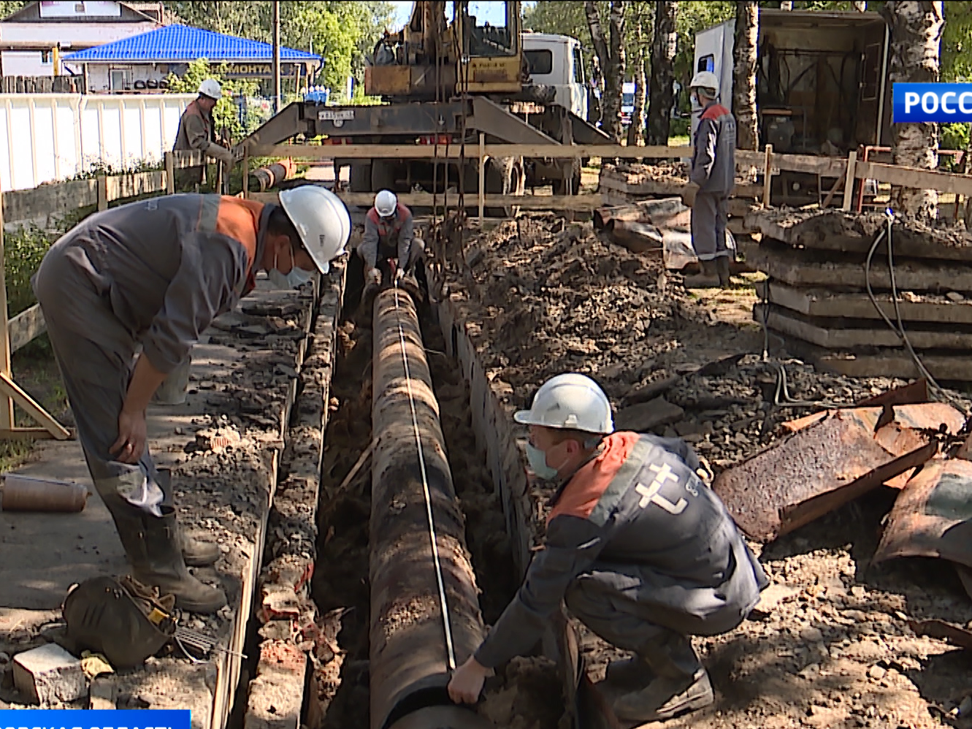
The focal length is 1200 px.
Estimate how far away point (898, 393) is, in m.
5.660
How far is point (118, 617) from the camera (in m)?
3.479
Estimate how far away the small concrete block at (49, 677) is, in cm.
327.7
